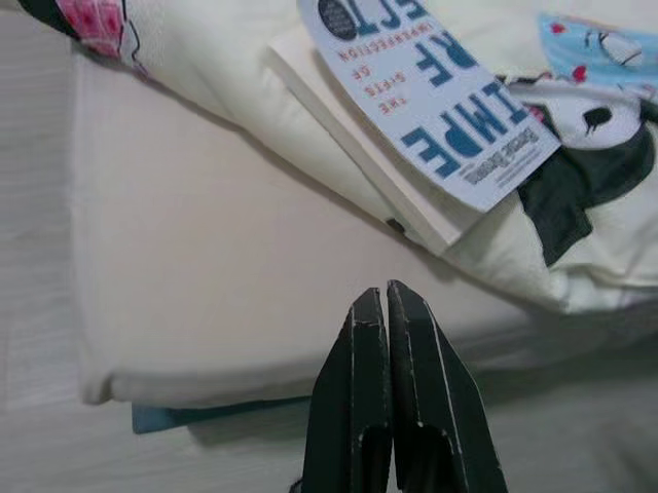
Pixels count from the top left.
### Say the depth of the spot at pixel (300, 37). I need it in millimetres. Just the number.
312

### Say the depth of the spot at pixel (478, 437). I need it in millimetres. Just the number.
66

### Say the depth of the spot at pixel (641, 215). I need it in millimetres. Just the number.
312

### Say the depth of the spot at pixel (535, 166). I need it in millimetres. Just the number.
306

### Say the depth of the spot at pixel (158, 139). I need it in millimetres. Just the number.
369

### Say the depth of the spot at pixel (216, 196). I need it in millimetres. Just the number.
354

